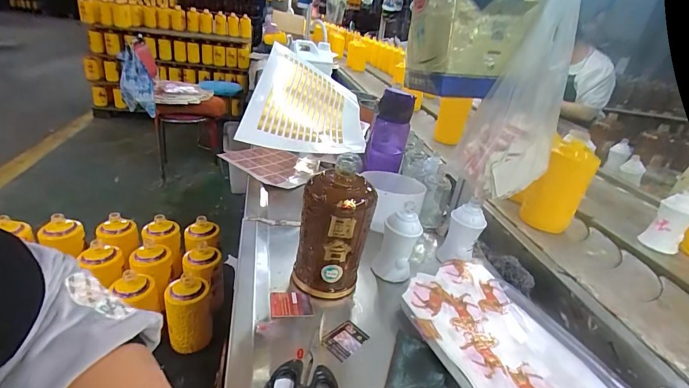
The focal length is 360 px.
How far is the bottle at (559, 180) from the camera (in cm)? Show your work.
Endpoints: (581, 139), (535, 229)
True size ≈ 19.0 cm
Apparent size = √((581 - 535)² + (229 - 139)²) = 101 px
Distance = focal length · true size / apparent size = 360 · 19.0 / 101 = 67.7 cm
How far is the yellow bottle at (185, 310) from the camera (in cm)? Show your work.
Endpoints: (186, 274), (189, 354)
True size ≈ 17.2 cm
Apparent size = √((189 - 186)² + (354 - 274)²) = 80 px
Distance = focal length · true size / apparent size = 360 · 17.2 / 80 = 77.4 cm
